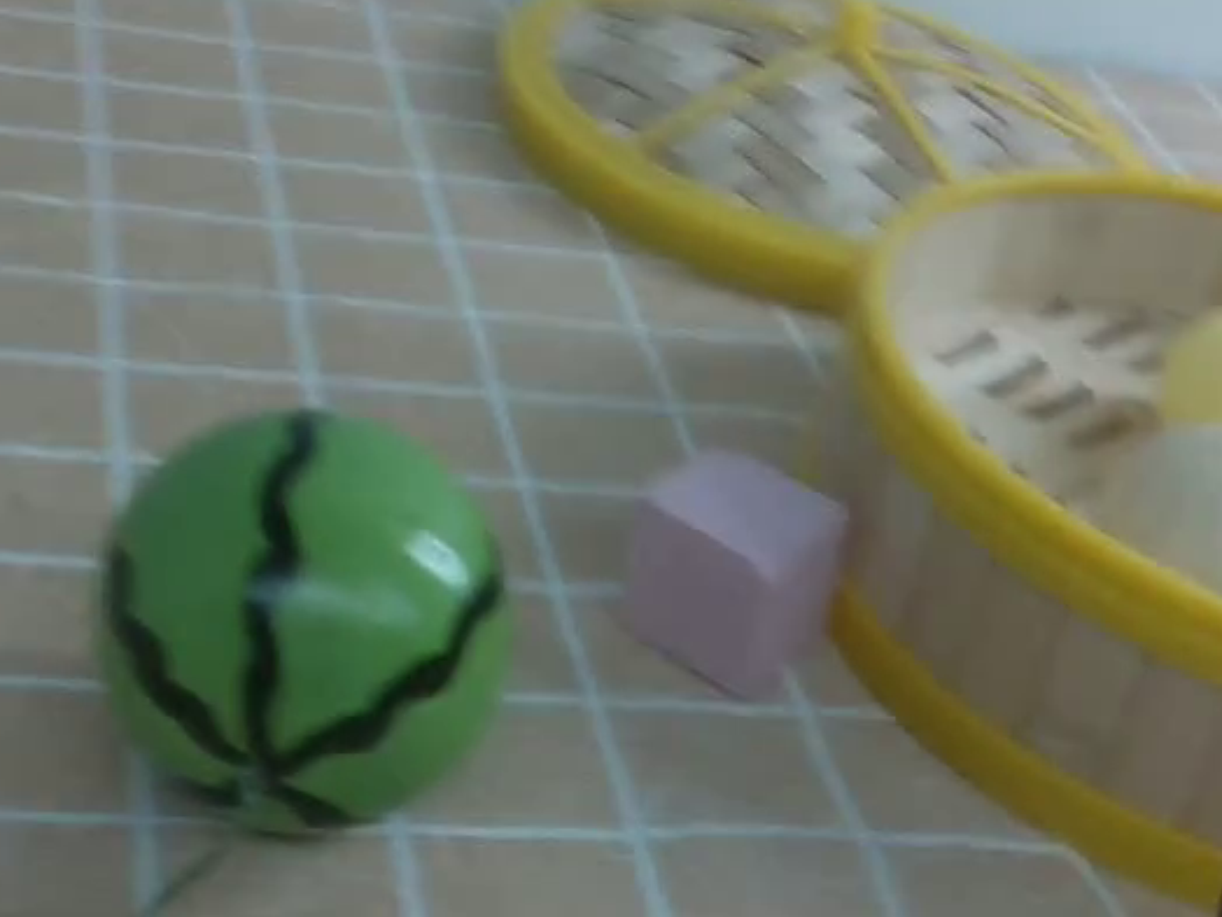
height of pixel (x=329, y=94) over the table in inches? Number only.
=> 0.0
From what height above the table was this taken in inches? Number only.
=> 11.0
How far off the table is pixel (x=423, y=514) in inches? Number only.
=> 2.7
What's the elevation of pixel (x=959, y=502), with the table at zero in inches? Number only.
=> 2.1
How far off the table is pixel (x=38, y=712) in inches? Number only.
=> 0.0
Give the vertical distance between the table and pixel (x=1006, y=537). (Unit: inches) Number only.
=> 2.2
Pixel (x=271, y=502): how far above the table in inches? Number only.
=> 2.7
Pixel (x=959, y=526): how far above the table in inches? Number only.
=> 2.0
